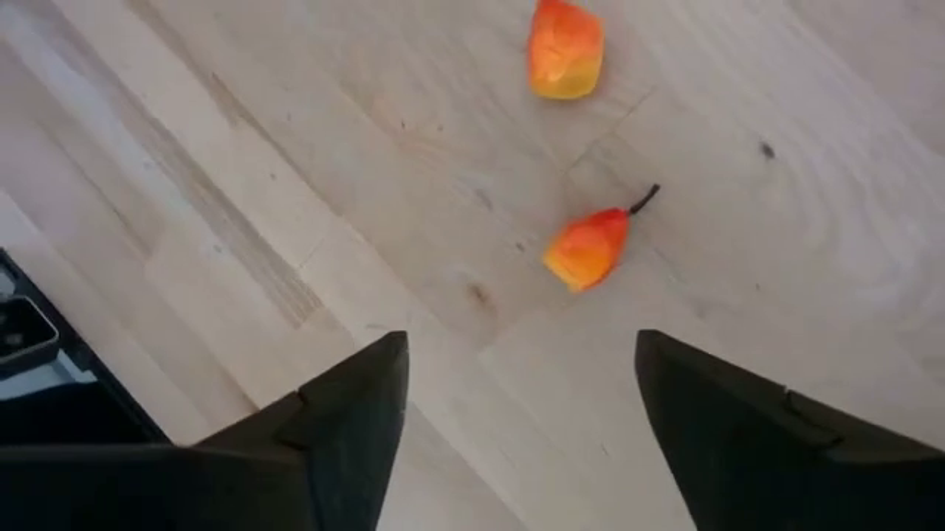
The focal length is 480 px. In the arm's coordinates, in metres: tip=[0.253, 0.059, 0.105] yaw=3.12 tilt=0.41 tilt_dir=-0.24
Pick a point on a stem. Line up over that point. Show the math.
Stem: at (644, 199)
Where the gripper would land: (585, 264)
Error right in the picture: about 0.017 m
Error up in the picture: about 0.023 m
Picture right, in the arm's axes = (cos(yaw), sin(yaw)) = (cos(3.12), sin(3.12)) = (-1.000, 0.022)
Picture up, in the arm's axes = (-sin(yaw), cos(yaw)) = (-0.022, -1.000)
Move = error right * picture right + error up * picture up = 0.017 * (-1.000, 0.022) + 0.023 * (-0.022, -1.000) = (-0.018, -0.023) m
Goal = tip + move = (0.253, 0.059) + (-0.018, -0.023) = (0.235, 0.036) m
Distance to move = sqrt((-0.018)^2 + (-0.023)^2) = 0.029 m
Lined up before moving (within 0.02 m)? 0.029 >= 0.02, so no
